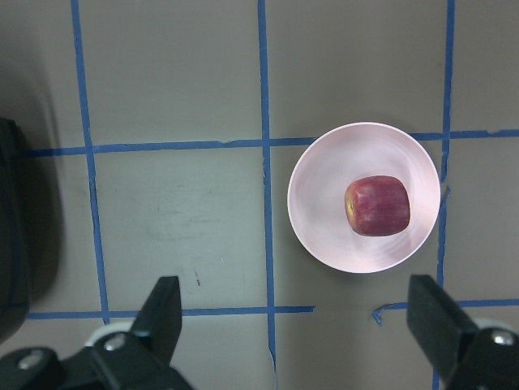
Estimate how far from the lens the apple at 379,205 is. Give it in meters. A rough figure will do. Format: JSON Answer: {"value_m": 0.43}
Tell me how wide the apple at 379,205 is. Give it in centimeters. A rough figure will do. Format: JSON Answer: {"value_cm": 8}
